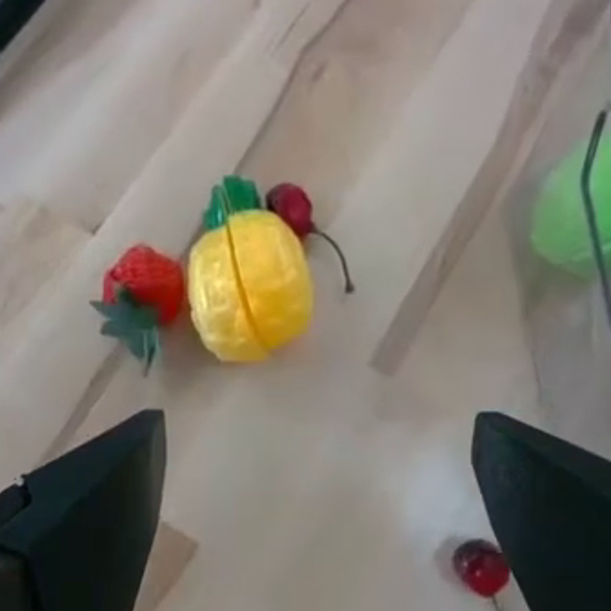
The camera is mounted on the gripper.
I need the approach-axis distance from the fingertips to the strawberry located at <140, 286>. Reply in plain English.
Close to 12.2 cm.
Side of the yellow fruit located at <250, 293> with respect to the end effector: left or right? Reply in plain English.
Left for the yellow fruit located at <250, 293>.
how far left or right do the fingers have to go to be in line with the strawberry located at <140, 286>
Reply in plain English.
I'd say 5.9 cm to the left.
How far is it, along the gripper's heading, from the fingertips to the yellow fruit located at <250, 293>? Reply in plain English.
Roughly 10.3 cm ahead of the tips.
